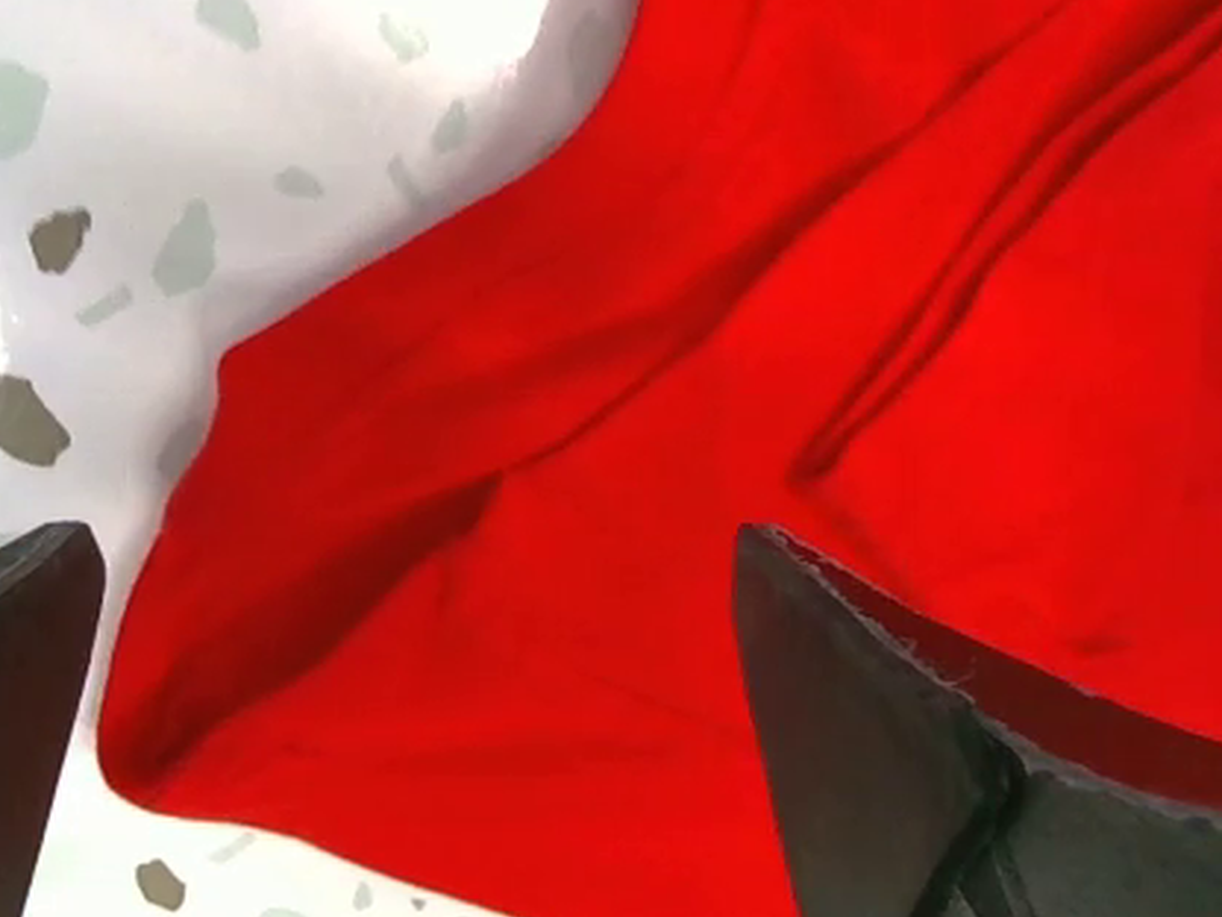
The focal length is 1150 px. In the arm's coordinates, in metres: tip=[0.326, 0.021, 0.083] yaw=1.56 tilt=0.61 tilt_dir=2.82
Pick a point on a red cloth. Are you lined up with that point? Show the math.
Red cloth: pixel (956, 251)
Spot straight below the gripper: (348, 400)
Error right in the image ~ 0.122 m
Error up in the image ~ 0.024 m
Image right, in the arm's axes = (cos(yaw), sin(yaw)) = (cos(1.56), sin(1.56)) = (0.011, 1.000)
Image up, in the arm's axes = (-sin(yaw), cos(yaw)) = (-1.000, 0.011)
Move = error right * image right + error up * image up = 0.122 * (0.011, 1.000) + 0.024 * (-1.000, 0.011) = (-0.023, 0.122) m
Goal = tip + move = (0.326, 0.021) + (-0.023, 0.122) = (0.303, 0.143) m
Length of the move = sqrt((-0.023)**2 + 0.122**2) = 0.124 m
Lined up (within 0.02 m)? 0.124 >= 0.02, so no
